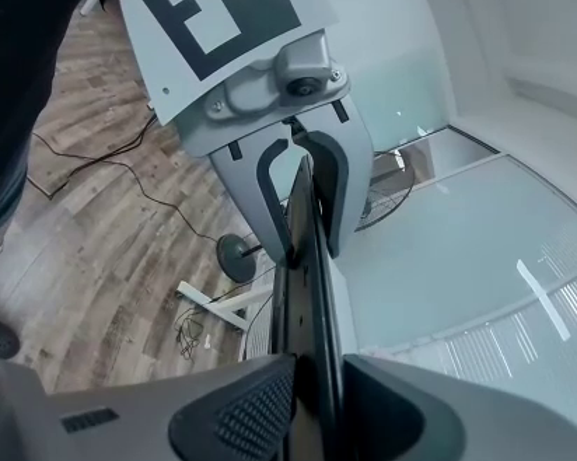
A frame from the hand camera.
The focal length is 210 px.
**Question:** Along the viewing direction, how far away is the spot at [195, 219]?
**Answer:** About 4.7 ft from the camera.

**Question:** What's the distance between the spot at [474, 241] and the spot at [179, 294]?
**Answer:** The distance is about 5.4 ft.

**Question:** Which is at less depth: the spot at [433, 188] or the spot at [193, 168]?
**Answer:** Going with the spot at [433, 188].

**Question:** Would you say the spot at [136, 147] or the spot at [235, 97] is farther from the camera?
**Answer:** My answer is the spot at [136, 147].

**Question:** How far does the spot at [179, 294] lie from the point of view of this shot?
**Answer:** I'd estimate 3.6 ft.

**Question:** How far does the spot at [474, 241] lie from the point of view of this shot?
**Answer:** 2.9 ft.

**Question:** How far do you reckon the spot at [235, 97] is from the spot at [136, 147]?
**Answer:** That's roughly 5.0 ft.

